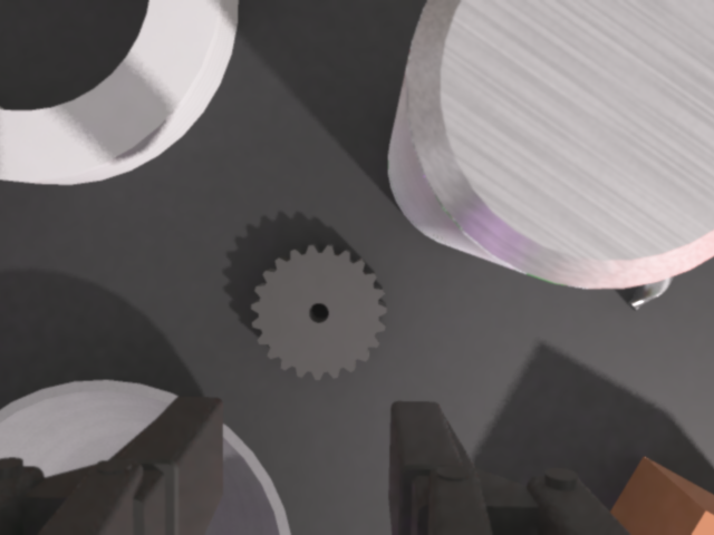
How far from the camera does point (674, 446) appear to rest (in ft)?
0.746

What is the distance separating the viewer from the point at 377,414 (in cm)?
22.9

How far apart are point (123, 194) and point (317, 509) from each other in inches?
4.73

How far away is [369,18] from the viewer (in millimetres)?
220

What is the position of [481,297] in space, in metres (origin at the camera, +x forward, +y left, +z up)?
(0.225, -0.040, -0.009)

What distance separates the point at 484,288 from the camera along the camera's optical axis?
225 millimetres

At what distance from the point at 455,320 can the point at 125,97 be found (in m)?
0.120

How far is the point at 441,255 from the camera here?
0.225 m

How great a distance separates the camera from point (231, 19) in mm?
213

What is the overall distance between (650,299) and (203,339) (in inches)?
5.57

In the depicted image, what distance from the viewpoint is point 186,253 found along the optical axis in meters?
0.227

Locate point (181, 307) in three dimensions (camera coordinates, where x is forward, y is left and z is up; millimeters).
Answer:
(228, 57, -13)

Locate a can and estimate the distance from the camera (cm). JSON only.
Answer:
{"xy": [598, 130], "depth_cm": 8.9}

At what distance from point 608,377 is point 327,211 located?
10.5 centimetres

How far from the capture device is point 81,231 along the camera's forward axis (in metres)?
0.227

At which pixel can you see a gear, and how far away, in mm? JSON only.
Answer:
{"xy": [310, 331], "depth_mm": 217}
